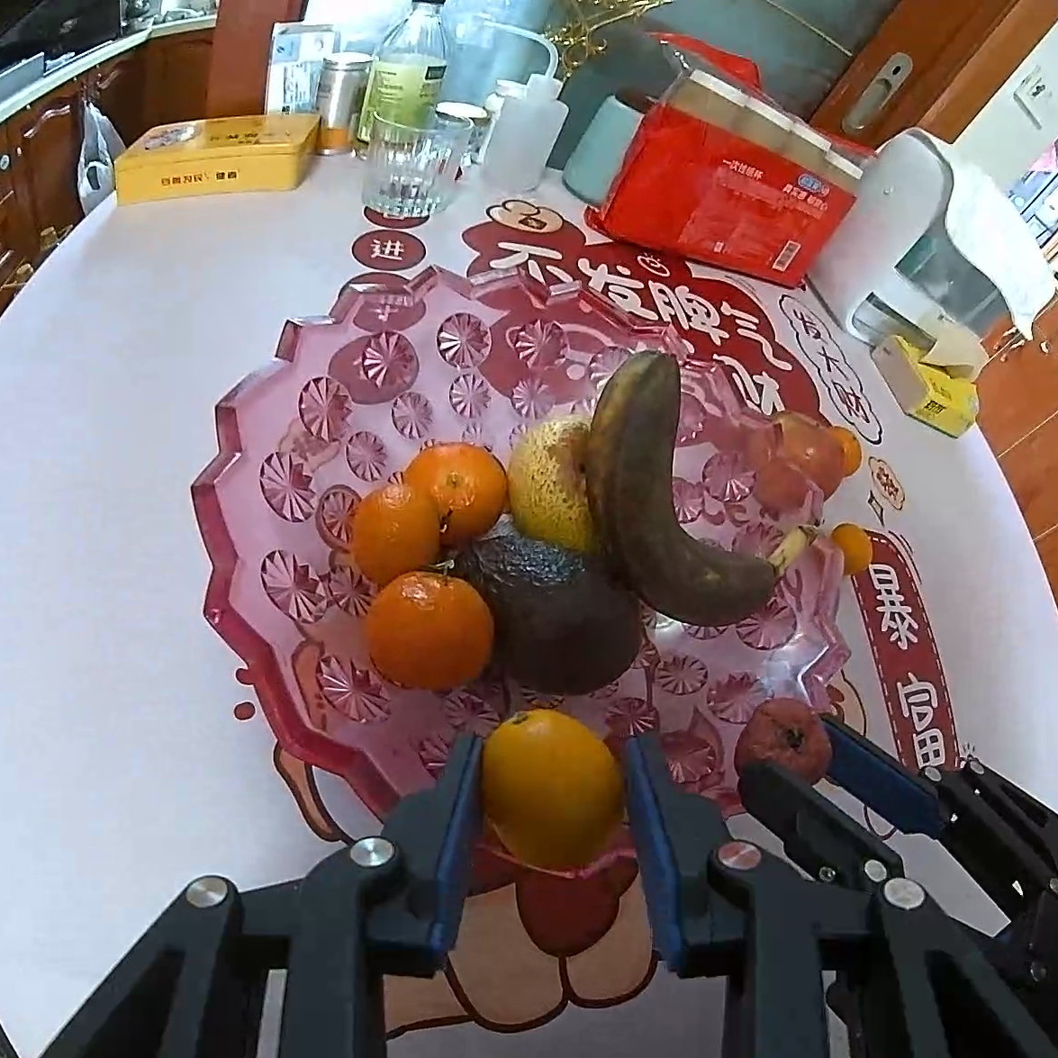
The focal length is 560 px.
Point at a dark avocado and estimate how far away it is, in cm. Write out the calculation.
Location: (560, 613)
Edge pixels: (517, 685), (566, 550)
Span in the image = √((566 - 517)² + (685 - 550)²) = 144 px
Real span ≈ 5.4 cm
Distance = focal length × real span / span in the image = 560 × 5.4 / 144 = 21.0 cm
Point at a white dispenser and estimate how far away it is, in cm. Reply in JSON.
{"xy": [947, 244], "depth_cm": 39.4}
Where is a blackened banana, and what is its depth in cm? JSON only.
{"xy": [641, 505], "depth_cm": 18.8}
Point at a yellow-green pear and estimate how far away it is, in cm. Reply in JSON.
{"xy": [551, 483], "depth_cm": 22.3}
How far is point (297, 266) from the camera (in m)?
0.301
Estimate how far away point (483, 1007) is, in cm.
18.1
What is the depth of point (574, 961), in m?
0.200
